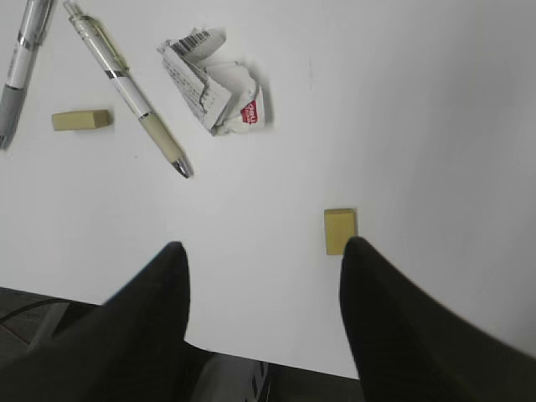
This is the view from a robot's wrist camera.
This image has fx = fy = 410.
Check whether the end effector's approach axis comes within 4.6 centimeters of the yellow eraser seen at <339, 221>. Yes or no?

No.

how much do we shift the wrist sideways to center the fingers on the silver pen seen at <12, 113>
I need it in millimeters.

My estimate is 186 millimeters to the left.

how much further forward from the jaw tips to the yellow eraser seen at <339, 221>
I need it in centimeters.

Roughly 15.7 centimeters.

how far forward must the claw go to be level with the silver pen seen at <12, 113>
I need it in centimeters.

About 21.1 centimeters.

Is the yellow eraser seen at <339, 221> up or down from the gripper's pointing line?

The gripper should go down.

